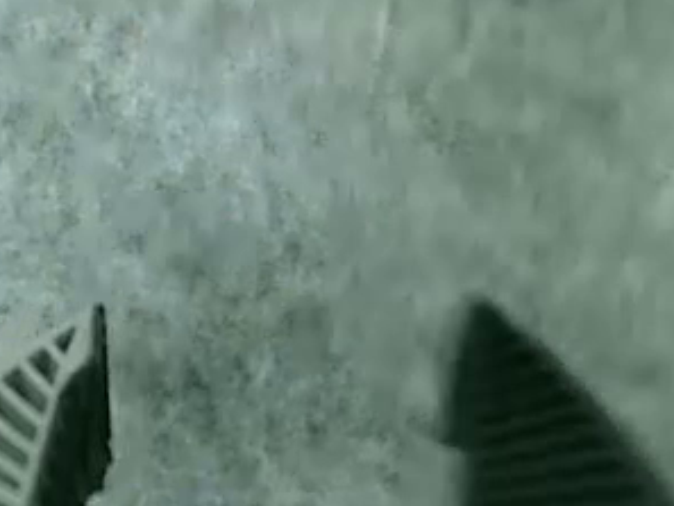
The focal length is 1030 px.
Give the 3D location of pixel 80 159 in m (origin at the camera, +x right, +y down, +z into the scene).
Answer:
(-0.031, -0.011, 0.123)

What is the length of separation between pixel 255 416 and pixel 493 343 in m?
0.03

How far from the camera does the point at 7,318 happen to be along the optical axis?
0.12m

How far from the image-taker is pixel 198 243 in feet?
0.42

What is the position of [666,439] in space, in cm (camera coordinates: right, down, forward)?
(4.3, 2.4, 15.0)

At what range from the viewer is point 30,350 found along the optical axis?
0.11 meters

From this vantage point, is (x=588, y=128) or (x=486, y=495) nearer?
(x=486, y=495)

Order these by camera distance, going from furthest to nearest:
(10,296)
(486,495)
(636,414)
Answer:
(636,414) → (10,296) → (486,495)

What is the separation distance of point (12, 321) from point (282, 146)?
0.04 metres

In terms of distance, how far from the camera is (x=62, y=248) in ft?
0.40

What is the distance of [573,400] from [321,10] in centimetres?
5.6

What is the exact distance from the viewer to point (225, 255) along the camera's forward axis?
129 mm

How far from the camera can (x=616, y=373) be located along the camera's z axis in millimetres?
147

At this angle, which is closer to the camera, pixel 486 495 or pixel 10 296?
pixel 486 495

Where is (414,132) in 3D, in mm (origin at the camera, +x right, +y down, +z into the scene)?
(10, -16, 135)

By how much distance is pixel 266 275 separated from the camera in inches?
5.15

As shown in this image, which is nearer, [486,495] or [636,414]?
[486,495]

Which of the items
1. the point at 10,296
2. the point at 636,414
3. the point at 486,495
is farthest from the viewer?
the point at 636,414

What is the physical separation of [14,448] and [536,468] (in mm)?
47

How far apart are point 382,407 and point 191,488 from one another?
0.03m

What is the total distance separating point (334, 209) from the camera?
0.13 metres

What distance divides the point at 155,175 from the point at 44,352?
28mm

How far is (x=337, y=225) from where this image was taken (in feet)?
0.44
